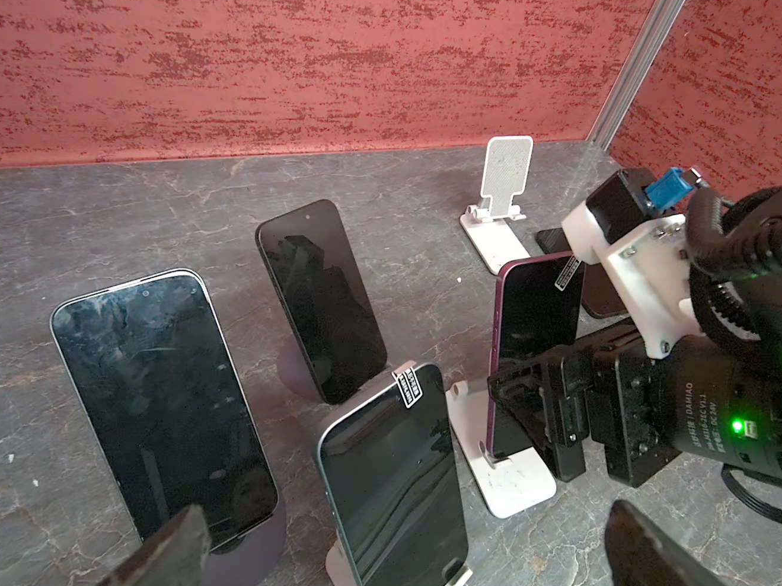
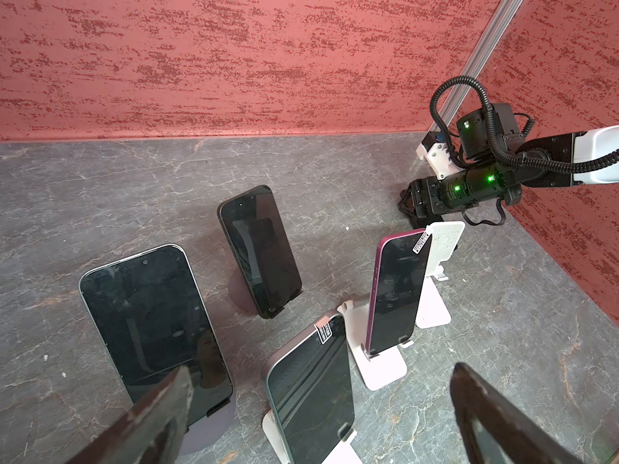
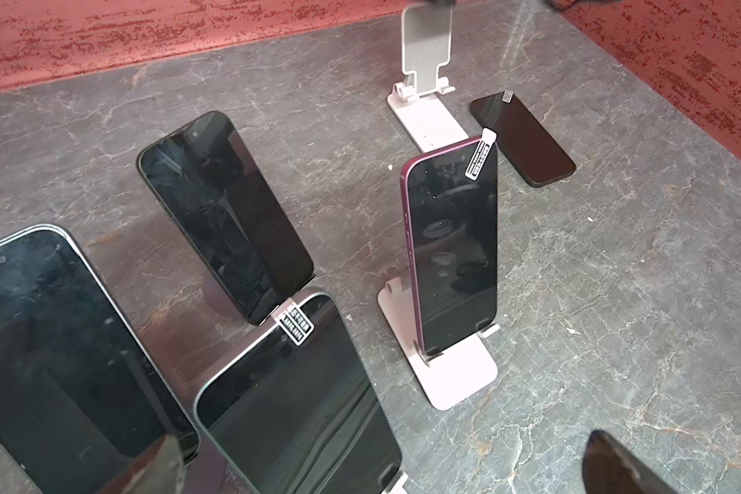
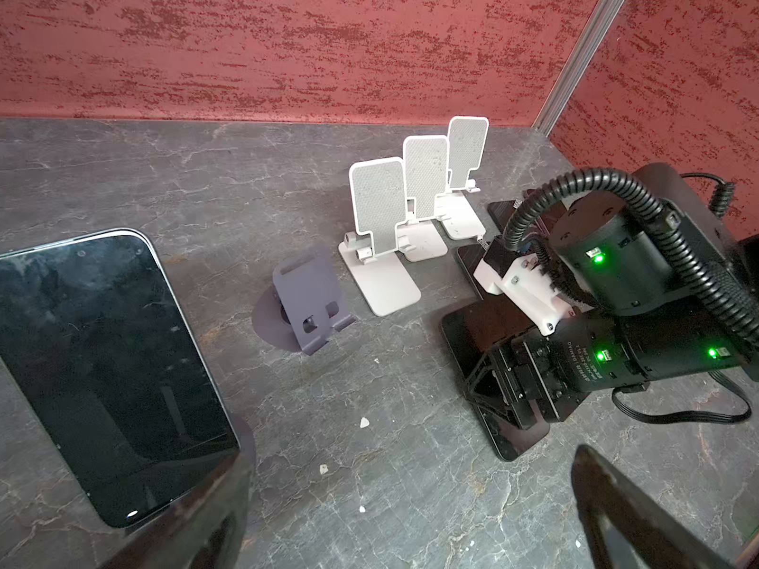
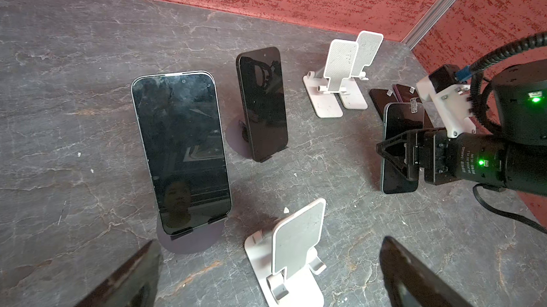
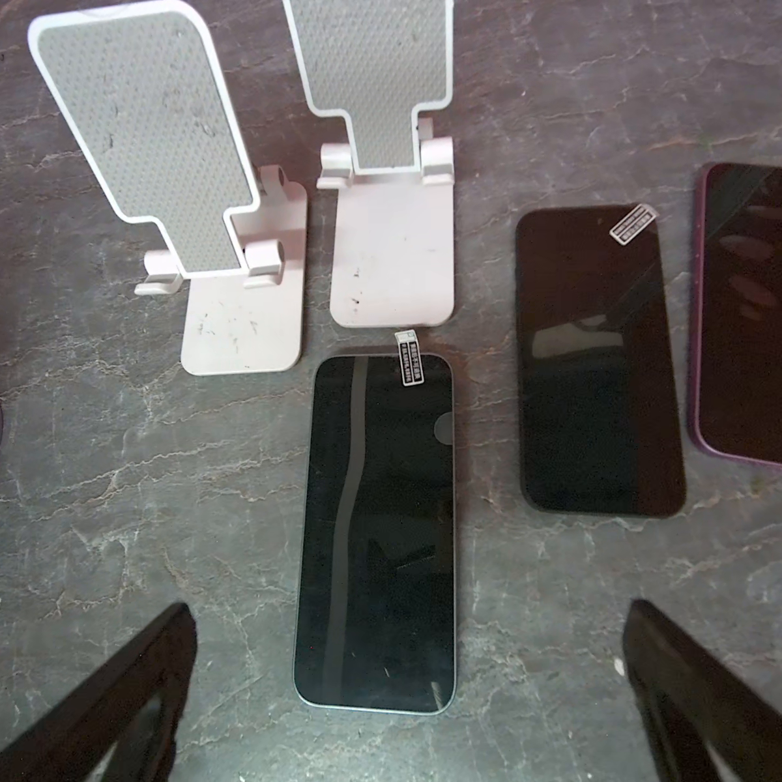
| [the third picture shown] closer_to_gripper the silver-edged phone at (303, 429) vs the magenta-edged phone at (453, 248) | the silver-edged phone |
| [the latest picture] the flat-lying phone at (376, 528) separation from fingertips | 4.3 inches |
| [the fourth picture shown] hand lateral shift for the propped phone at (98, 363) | 6.3 inches left |
